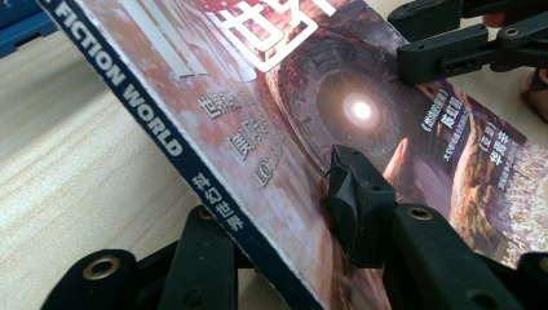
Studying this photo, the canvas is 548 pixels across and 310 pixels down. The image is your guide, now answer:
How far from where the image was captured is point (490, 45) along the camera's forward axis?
134 mm

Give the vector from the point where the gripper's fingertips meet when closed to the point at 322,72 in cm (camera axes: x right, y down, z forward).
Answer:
(1.5, -5.0, 3.2)

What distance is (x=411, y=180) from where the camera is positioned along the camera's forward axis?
5.26 inches

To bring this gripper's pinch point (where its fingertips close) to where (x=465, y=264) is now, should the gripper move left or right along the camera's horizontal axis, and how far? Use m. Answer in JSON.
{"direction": "right", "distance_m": 0.027}

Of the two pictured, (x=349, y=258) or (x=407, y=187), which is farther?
(x=407, y=187)

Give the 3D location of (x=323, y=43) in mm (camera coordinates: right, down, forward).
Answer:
(27, -61, 153)

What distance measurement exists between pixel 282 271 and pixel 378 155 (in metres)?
0.090

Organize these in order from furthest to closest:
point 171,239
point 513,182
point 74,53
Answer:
point 513,182 → point 74,53 → point 171,239

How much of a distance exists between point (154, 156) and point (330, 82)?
92mm

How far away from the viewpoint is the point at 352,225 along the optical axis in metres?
0.080

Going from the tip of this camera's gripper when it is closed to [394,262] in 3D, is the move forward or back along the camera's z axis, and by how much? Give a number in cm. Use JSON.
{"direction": "back", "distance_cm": 4.2}

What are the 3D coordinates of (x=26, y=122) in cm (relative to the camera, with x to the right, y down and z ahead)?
(-9.6, -1.3, 10.8)

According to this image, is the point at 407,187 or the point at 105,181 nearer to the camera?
the point at 105,181

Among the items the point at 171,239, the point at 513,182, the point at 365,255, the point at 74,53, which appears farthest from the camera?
the point at 513,182

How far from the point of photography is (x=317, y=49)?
0.493 ft

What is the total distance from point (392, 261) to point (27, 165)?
0.127 m

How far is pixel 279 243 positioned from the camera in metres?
0.063

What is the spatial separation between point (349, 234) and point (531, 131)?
18.2 cm

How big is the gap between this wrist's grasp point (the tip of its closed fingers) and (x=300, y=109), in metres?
0.035

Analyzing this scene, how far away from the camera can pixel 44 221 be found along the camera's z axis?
9.7 cm

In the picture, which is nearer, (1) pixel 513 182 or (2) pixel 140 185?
(2) pixel 140 185

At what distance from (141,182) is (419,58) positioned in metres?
0.145

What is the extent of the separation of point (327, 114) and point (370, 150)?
0.027 metres

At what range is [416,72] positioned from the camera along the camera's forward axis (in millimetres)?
150

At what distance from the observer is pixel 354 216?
7.8 centimetres

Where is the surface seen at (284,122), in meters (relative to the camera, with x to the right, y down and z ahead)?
(0.004, -0.013, 0.111)

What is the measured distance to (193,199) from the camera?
0.367ft
